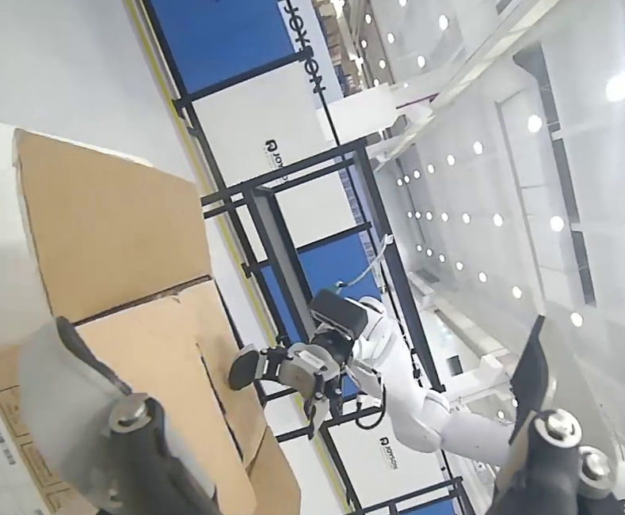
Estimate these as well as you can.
nearer the camera, pixel [133, 47] or the box at [128, 251]:
the box at [128, 251]
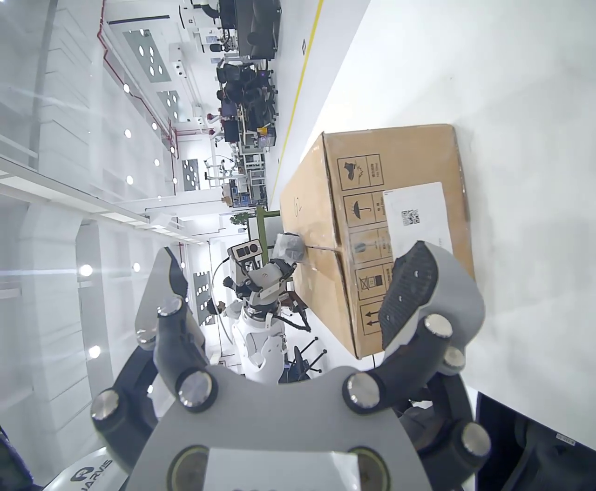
nearer the camera, pixel [84, 369] or pixel [510, 398]:
pixel [510, 398]
